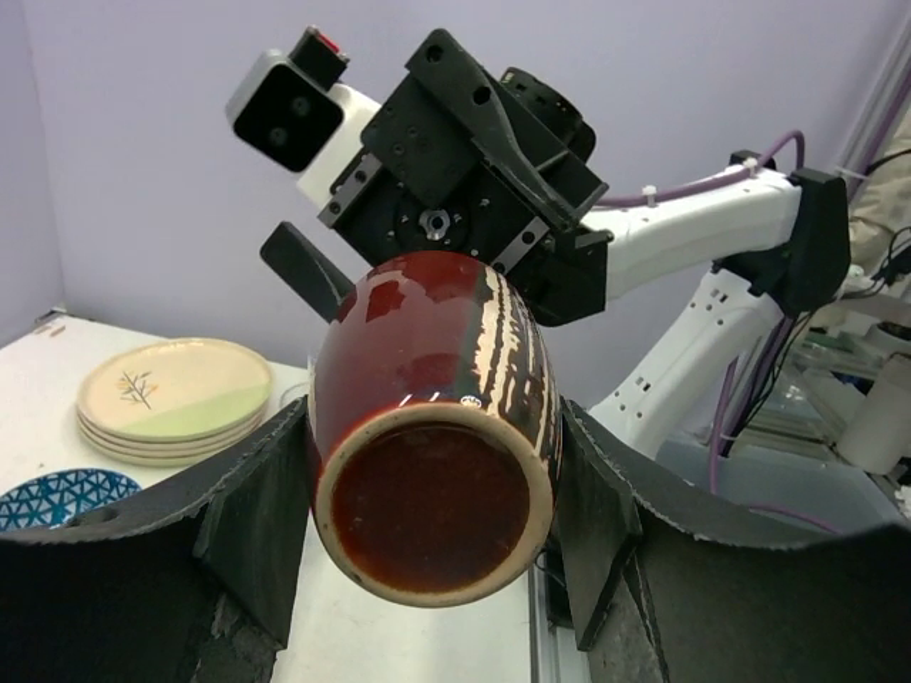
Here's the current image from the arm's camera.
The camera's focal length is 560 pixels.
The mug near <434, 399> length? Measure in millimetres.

84

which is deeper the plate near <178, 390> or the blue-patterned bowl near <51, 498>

plate

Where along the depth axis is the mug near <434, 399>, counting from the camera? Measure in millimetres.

95

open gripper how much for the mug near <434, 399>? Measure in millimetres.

50

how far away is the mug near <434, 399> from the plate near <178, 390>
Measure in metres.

0.651

